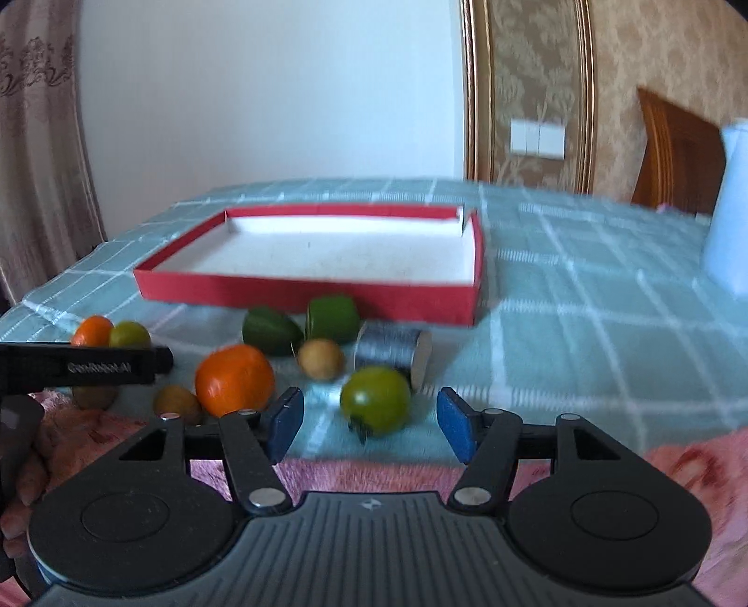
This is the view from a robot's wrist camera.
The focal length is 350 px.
If the green fruit seen at (375, 399) were pushed toward the right edge of the photo, would it get horizontally farther from the yellow-green round fruit seen at (128, 334)?
=> Yes
Of the green fruit seen at (375, 399) or the yellow-green round fruit seen at (128, 334), which one would someone be wrong to call the one on the left in this photo?
=> The green fruit
